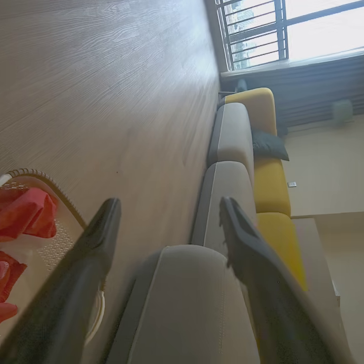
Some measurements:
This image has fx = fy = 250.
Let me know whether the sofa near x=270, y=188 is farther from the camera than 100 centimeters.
yes
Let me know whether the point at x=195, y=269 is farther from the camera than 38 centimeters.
yes
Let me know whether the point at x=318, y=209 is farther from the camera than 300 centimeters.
no
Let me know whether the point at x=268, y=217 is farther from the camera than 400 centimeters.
no
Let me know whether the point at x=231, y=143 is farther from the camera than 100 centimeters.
yes
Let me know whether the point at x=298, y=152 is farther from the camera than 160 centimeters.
yes
